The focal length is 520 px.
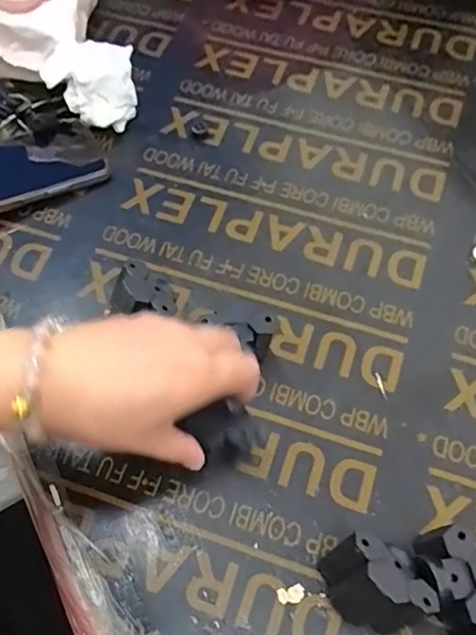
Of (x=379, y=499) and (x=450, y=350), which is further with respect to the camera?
(x=450, y=350)

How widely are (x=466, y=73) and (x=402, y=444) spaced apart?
414 millimetres

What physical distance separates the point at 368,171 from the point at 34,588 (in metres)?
0.485

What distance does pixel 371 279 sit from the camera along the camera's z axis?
472 mm

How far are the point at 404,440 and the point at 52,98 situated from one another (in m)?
0.425

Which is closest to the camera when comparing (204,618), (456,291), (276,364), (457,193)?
(204,618)

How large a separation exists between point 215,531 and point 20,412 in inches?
6.54

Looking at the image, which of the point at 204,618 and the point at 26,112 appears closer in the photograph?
the point at 204,618

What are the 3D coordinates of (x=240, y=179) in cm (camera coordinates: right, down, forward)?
(-0.4, -11.6, 51.9)

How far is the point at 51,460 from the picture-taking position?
0.350 metres

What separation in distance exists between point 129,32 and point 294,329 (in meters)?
0.384

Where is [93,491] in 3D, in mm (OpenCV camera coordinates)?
(-101, 123, 339)

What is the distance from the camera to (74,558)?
1.023 ft

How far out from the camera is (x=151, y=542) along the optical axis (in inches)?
12.72

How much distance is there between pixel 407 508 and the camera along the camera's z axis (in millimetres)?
361

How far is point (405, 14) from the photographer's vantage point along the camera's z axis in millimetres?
670

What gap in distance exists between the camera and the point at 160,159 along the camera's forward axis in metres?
0.519

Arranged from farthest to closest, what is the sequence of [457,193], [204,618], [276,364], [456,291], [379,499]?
[457,193] > [456,291] > [276,364] > [379,499] > [204,618]

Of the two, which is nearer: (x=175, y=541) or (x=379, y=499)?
(x=175, y=541)

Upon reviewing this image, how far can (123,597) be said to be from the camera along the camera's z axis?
0.302 metres

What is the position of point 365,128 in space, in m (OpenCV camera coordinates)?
(0.112, -0.166, 0.570)

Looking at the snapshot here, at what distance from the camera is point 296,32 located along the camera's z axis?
2.103 feet

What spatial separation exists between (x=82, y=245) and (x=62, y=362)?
219mm
